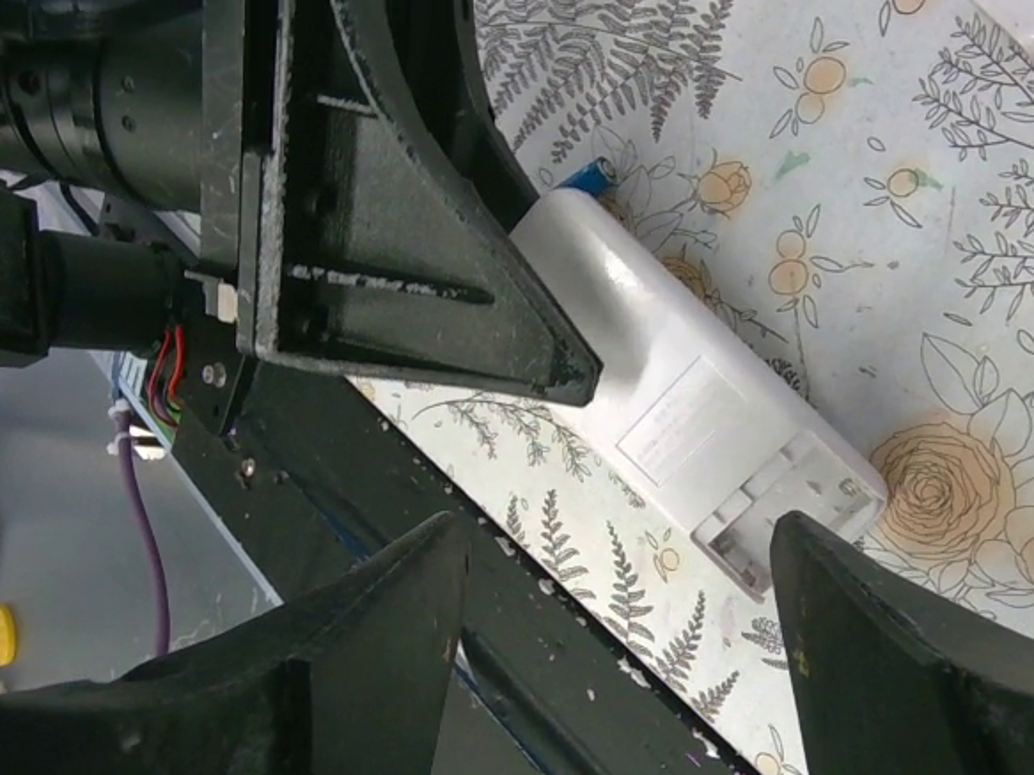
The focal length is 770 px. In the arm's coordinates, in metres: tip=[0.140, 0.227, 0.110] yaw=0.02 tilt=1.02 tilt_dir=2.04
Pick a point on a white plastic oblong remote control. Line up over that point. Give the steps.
White plastic oblong remote control: at (701, 426)
Going straight down, the gripper lands at: (819, 493)
Gap right in the image ~ -0.018 m
Gap up in the image ~ 0.020 m
Image right, in the arm's axes = (cos(yaw), sin(yaw)) = (cos(0.02), sin(0.02)) = (1.000, 0.020)
Image up, in the arm's axes = (-sin(yaw), cos(yaw)) = (-0.020, 1.000)
Move = gap right * image right + gap up * image up = -0.018 * (1.000, 0.020) + 0.020 * (-0.020, 1.000) = (-0.018, 0.020) m
New position = tip + move = (0.140, 0.227) + (-0.018, 0.020) = (0.122, 0.247) m
Distance to move = sqrt((-0.018)**2 + 0.020**2) = 0.027 m
Lined up before the move (within 0.02 m)? 0.027 >= 0.02, so no
